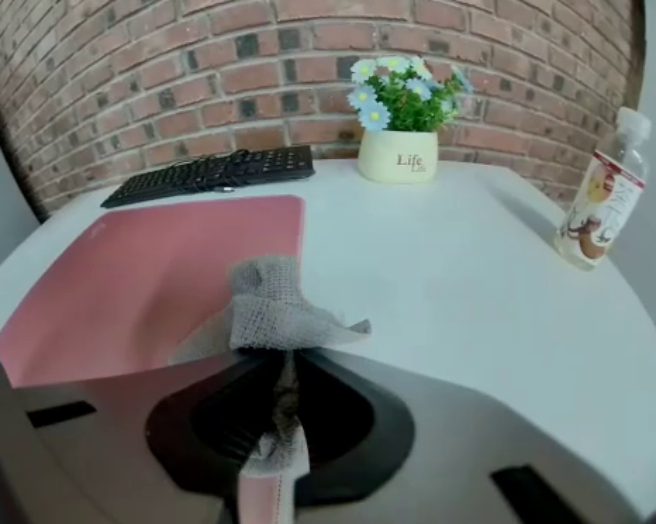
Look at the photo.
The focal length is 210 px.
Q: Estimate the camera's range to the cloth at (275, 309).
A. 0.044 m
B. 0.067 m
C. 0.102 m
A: C. 0.102 m
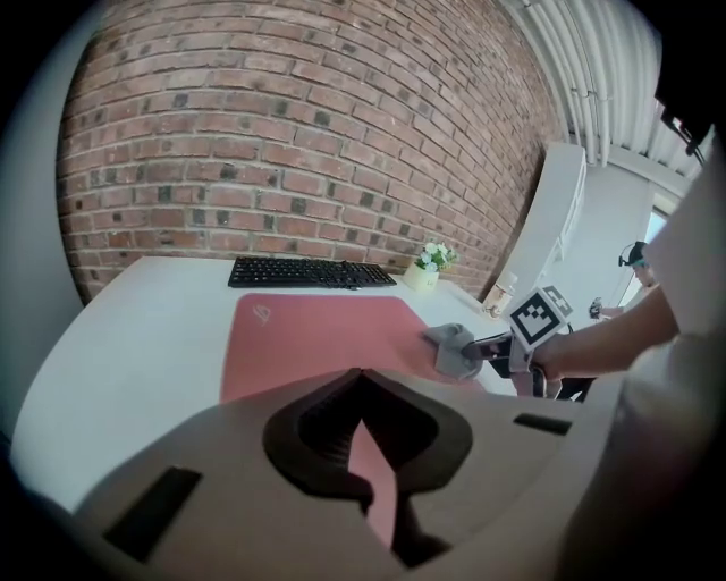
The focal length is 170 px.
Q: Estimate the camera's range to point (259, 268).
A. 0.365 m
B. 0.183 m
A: A. 0.365 m
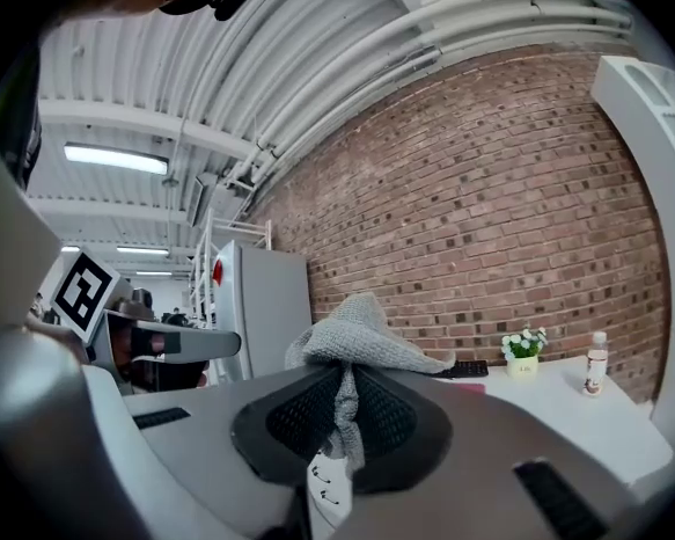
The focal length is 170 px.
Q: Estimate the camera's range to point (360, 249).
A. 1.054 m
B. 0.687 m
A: A. 1.054 m
